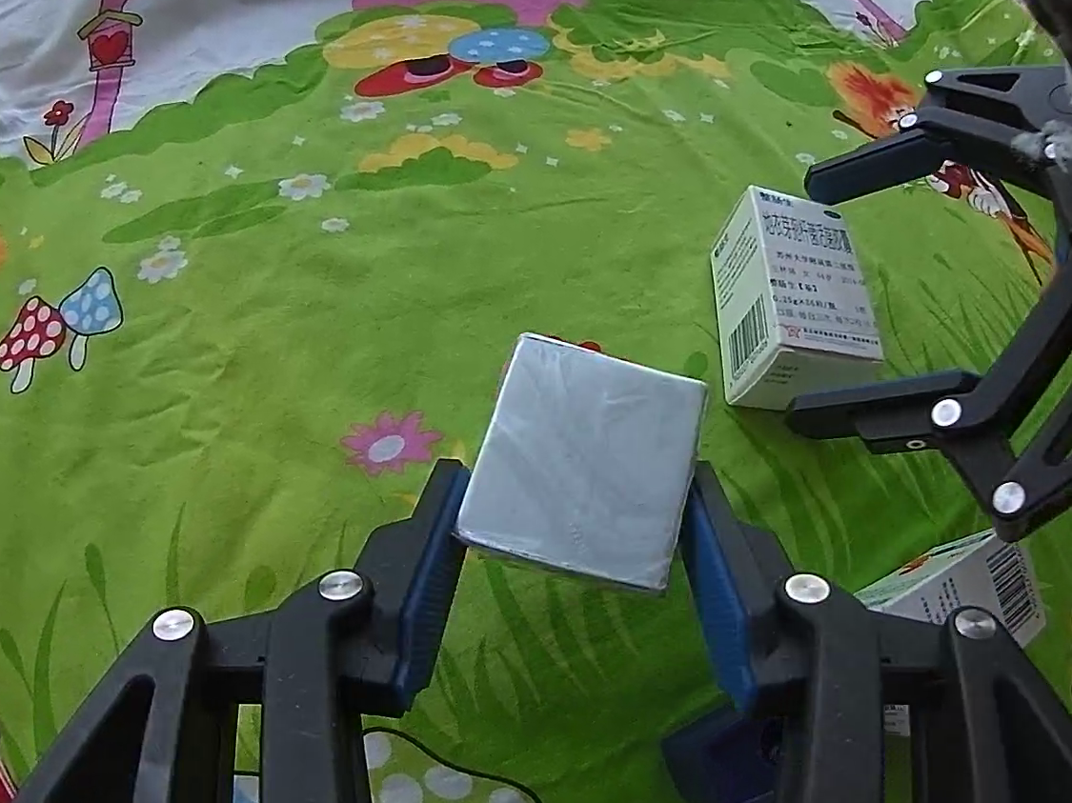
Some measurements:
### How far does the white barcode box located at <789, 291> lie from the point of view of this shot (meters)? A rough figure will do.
0.17

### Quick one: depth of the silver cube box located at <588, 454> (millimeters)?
106

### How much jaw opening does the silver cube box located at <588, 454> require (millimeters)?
39

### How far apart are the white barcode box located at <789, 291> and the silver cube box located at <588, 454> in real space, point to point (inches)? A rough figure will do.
4

